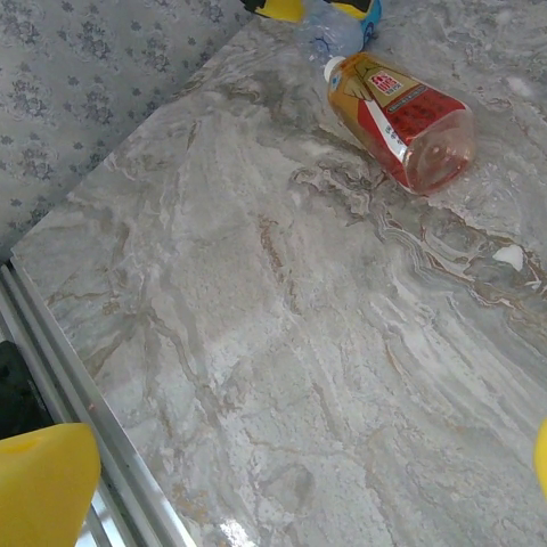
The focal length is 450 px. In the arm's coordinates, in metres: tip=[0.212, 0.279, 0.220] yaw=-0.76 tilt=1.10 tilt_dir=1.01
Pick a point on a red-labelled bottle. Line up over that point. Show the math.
Red-labelled bottle: pixel (402, 113)
Going straight down, the gripper lands at: (449, 533)
Gap right in the image ≈ 0.026 m (measured parallel to the ground, though from here the point appears left of the landing spot)
Gap up in the image ≈ 0.267 m
Image right, in the arm's axes = (cos(yaw), sin(yaw)) = (cos(-0.76), sin(-0.76)) = (0.725, -0.689)
Image up, in the arm's axes = (-sin(yaw), cos(yaw)) = (0.689, 0.725)
Move = gap right × image right + gap up × image up = 0.026 × (0.725, -0.689) + 0.267 × (0.689, 0.725) = (0.203, 0.176) m
Target = tip + move = (0.212, 0.279) + (0.203, 0.176) = (0.415, 0.455) m
Length of the move = √(0.203² + 0.176²) = 0.269 m
Lined up before moving (within 0.02 m)? 0.269 ≥ 0.02, so no
